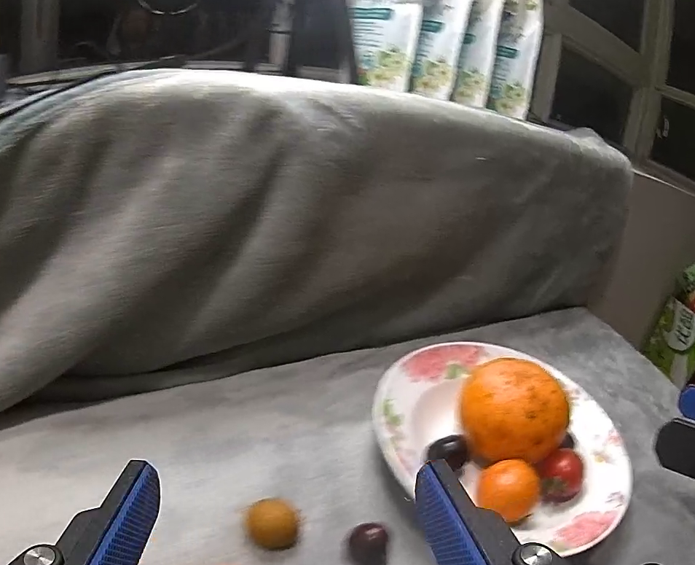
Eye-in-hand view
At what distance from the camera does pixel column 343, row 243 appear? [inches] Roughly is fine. 12 inches
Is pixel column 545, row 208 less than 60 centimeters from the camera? yes
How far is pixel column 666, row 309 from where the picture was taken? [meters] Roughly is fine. 0.68 meters
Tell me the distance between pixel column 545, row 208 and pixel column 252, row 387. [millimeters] 305 millimeters
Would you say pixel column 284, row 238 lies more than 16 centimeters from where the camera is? yes
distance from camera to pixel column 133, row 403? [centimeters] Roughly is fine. 26 centimeters
